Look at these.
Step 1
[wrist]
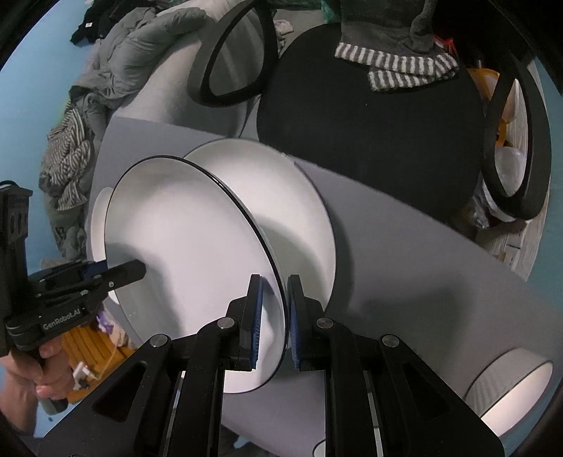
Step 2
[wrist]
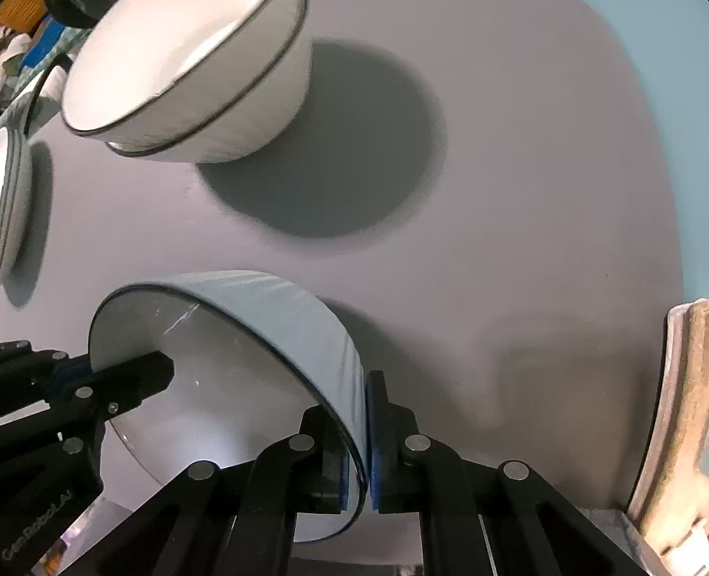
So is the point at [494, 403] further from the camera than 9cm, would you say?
yes

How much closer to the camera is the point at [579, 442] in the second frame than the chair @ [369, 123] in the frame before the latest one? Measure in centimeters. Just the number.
16.9

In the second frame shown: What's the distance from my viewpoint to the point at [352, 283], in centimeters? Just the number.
14.9

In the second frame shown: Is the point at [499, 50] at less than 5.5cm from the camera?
no

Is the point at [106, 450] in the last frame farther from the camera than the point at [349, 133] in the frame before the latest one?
no

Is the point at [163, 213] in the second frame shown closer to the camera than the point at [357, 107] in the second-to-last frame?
yes

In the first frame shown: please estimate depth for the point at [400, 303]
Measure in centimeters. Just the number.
12.6

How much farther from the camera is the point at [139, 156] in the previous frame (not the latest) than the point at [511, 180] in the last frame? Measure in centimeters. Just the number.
8.4

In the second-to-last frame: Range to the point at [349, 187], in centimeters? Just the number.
13.7

